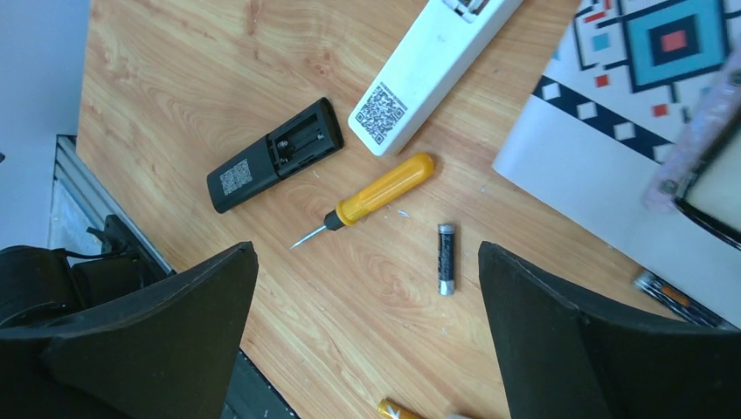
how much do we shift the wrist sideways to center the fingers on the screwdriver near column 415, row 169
3.4 cm right, more or less.
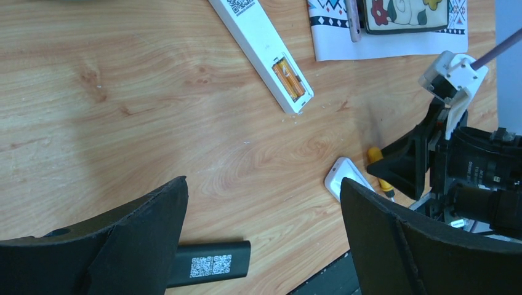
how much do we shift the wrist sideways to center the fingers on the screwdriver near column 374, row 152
15.7 cm right, more or less.
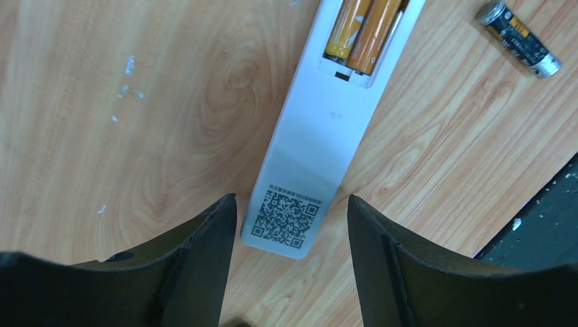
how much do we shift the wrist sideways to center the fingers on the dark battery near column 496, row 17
8.4 cm right, more or less.
